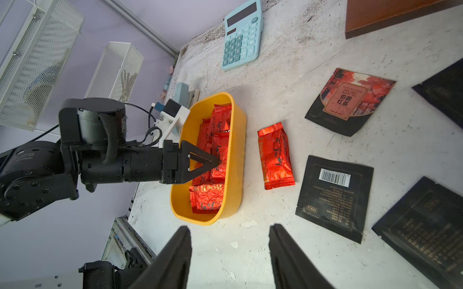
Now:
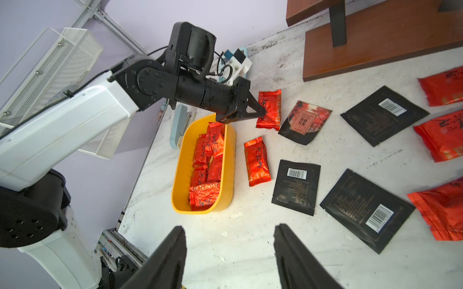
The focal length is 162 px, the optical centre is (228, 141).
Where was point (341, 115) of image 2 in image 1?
[413, 88]
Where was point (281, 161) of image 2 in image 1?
[310, 158]
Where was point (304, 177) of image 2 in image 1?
[345, 184]
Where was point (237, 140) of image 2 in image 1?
[248, 127]
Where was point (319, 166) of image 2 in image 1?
[371, 169]
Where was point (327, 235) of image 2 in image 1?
[384, 276]
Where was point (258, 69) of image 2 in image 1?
[276, 28]
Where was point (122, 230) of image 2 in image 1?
[131, 221]
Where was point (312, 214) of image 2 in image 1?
[358, 240]
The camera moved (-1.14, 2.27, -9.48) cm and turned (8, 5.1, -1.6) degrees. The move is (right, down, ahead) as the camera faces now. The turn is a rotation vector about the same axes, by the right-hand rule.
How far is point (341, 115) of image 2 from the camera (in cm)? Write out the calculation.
Same point in image 1: (413, 88)
Lens distortion: small
Without the rotation = (413, 88) rotated by (-8, -5.1, 1.6) degrees = (379, 120)
Parallax in x = 379 - 341 = 38 px
Pixels from centre = 379 - 228 = 151 px
Depth = (focal length × move right - pixels from centre × move ahead) / parallax = (162 × (-1.14) - 151 × (-9.48)) / 38 = (-184.68 - (-1431.48)) / 38 = 1246.8 / 38 = 32.8 cm
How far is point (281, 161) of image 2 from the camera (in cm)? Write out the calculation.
Same point in image 1: (310, 158)
Lens distortion: small
Without the rotation = (310, 158) rotated by (-8, -5.1, 1.6) degrees = (294, 182)
Parallax in y = 182 - 161 = 21 px
Pixels from centre = 182 - 141 = 41 px
Depth = (focal length × move down - pixels from centre × move ahead) / parallax = (162 × 2.27 - 41 × (-9.48)) / 21 = (367.74 - (-388.68)) / 21 = 756.42 / 21 = 36.0 cm
